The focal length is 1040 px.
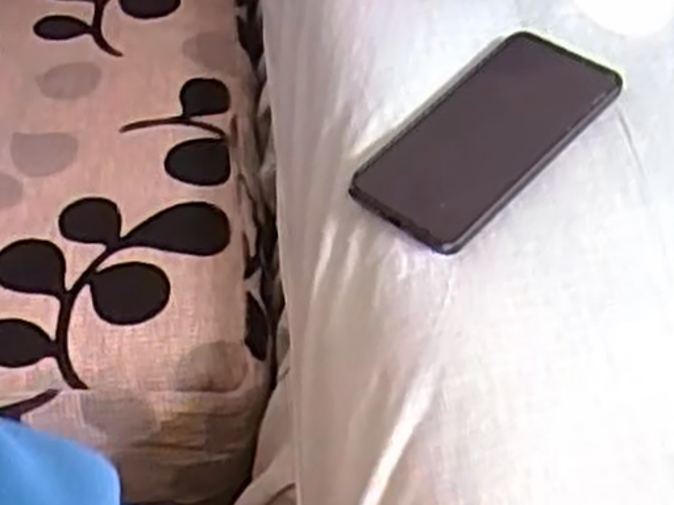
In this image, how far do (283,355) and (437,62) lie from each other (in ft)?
0.684

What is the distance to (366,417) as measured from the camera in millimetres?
533

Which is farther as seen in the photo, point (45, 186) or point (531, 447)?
point (45, 186)

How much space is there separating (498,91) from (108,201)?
26.8cm

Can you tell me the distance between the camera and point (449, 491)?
0.484 m

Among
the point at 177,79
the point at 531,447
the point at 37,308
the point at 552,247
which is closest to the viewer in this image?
the point at 531,447

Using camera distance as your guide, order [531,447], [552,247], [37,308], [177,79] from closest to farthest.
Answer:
[531,447], [552,247], [37,308], [177,79]

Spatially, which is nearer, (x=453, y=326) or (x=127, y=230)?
(x=453, y=326)

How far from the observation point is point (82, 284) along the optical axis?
2.140ft

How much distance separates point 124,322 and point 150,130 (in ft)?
0.554

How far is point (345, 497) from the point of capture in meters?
0.528

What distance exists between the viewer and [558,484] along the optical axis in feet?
1.586

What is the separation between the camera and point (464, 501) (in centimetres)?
47.9

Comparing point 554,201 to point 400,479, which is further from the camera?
point 554,201

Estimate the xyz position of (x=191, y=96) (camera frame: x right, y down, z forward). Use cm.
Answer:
(-11.0, -11.8, 78.3)

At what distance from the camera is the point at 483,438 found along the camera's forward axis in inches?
19.60

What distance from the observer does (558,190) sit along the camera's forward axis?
1.936ft

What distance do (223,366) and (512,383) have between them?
201 millimetres

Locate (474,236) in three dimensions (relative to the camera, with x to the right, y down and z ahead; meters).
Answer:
(0.074, -0.009, 0.572)

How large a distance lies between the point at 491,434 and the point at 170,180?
0.318m

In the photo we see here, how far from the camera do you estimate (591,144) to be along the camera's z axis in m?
0.613

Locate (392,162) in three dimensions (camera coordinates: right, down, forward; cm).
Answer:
(3.2, -5.2, 60.2)

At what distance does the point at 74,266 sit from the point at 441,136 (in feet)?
0.817
